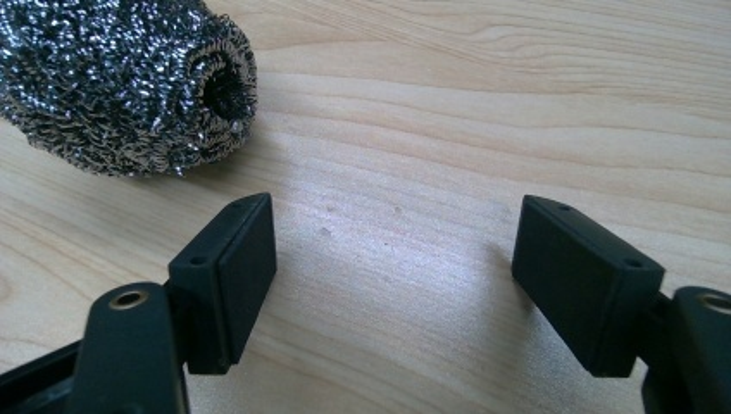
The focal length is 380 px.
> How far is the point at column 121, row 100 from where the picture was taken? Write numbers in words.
three inches
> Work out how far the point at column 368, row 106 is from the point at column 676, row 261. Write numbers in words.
four inches
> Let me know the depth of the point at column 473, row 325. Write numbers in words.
four inches
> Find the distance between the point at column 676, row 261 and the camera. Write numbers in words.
four inches
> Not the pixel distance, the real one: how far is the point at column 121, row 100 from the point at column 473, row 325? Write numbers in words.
four inches
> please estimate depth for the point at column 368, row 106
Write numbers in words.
five inches
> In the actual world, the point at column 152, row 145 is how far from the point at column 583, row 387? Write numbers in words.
five inches
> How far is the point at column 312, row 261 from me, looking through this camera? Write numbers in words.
four inches
